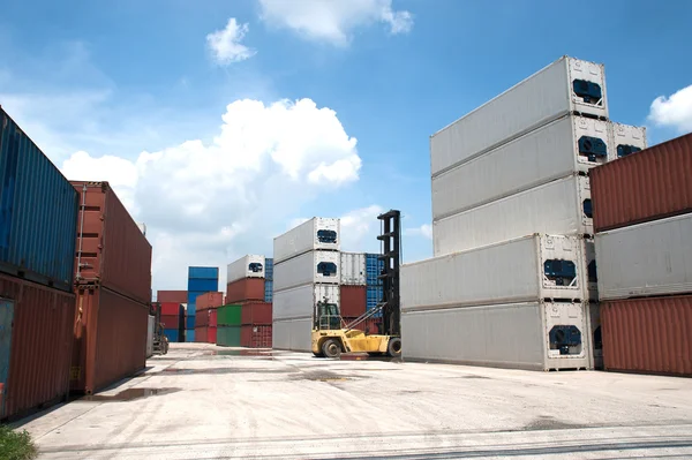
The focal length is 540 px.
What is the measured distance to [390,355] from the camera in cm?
2978

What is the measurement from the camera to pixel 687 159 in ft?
50.9

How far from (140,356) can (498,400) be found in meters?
15.1

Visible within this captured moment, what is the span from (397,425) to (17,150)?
7398 millimetres

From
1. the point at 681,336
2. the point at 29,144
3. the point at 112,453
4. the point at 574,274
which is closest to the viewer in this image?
the point at 112,453

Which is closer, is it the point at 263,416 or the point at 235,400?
the point at 263,416

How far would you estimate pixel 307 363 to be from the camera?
2547cm

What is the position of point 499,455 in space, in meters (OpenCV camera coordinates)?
(1.80, 2.65, 6.38)

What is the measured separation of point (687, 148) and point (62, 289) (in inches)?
657

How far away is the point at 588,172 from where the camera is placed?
64.0 feet

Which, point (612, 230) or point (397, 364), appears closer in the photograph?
point (612, 230)

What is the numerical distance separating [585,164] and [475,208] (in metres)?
5.89

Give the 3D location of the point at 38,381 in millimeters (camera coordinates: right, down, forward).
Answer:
(-5690, 2797, 10070)

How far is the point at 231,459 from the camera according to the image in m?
6.30

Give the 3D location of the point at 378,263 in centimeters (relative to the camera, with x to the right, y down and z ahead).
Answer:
(253, 258, 4194)

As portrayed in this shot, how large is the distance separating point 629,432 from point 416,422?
9.92ft

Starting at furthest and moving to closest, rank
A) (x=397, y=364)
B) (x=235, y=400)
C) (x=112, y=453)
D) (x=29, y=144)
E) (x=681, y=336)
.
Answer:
(x=397, y=364) → (x=681, y=336) → (x=235, y=400) → (x=29, y=144) → (x=112, y=453)

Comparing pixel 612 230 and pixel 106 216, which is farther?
pixel 612 230

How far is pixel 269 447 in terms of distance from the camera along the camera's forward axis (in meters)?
6.95

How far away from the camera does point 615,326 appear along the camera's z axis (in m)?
17.9

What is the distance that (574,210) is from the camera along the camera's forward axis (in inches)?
782

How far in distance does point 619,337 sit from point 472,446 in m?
13.1

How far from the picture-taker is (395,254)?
29906 mm
